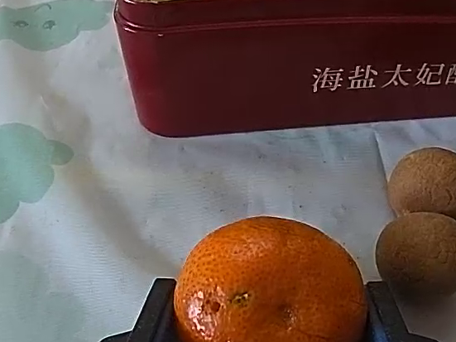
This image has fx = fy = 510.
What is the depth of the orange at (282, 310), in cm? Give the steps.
Real size: about 3.9 cm
Endpoints: (176, 283), (362, 332)
Apparent size = sqrt((362 - 176)^2 + (332 - 283)^2) = 192 px
Distance from the camera = focal length * real size / apparent size = 510 * 3.9 / 192 = 10.4 cm
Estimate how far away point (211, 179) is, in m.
0.16
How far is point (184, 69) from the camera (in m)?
0.15
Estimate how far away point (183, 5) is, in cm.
13.5
